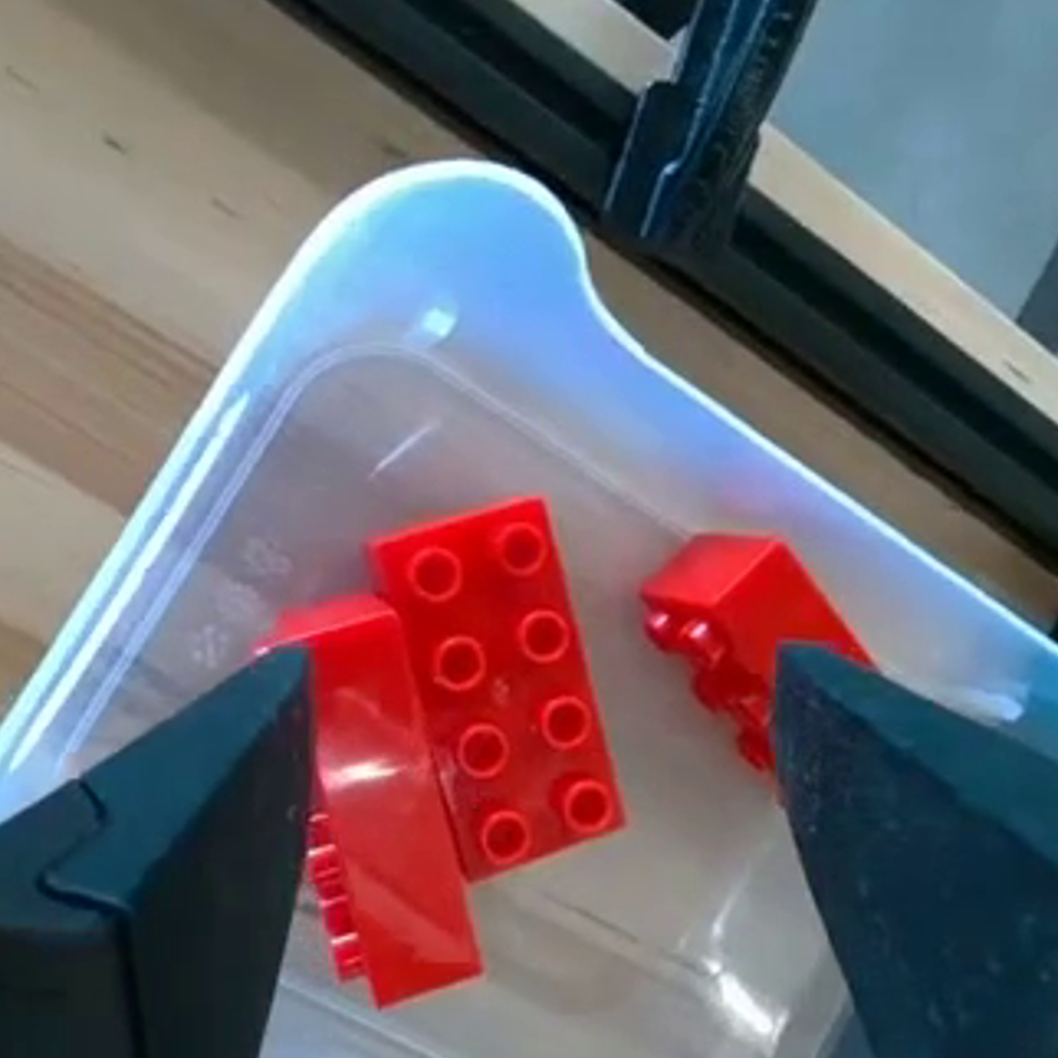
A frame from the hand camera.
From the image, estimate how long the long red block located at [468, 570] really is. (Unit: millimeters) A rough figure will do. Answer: roughly 62 millimeters
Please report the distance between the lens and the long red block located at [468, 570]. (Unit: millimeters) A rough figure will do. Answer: roughly 187 millimeters
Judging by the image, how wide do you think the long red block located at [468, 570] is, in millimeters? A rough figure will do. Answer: roughly 30 millimeters
